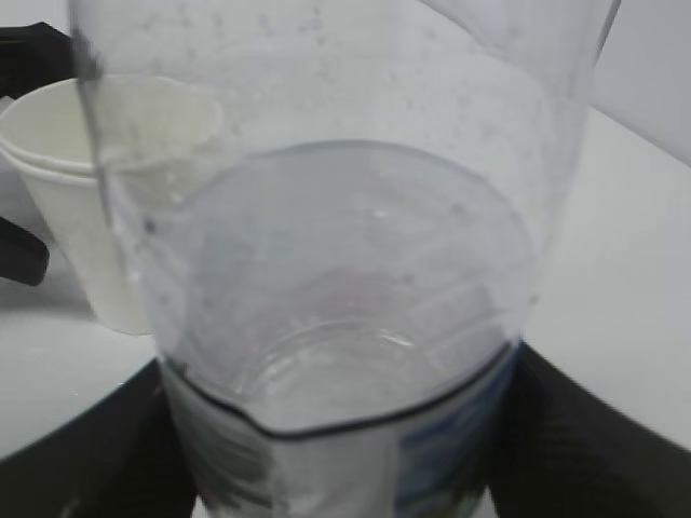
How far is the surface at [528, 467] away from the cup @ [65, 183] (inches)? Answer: about 6.8 inches
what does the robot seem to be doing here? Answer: it may be handling a clear container near a white cup, perhaps to pour, but the exact task isn't clear.
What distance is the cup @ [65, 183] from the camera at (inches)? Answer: about 7.3 inches
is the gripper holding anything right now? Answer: it looks like it's holding a clear, see-through container up close to the camera.
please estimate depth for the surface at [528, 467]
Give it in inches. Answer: about 3.4 inches
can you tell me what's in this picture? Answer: a clear container fills most of the close-up view, with a white cup and some dark gripper-like parts behind it on the left, over a pale surface.
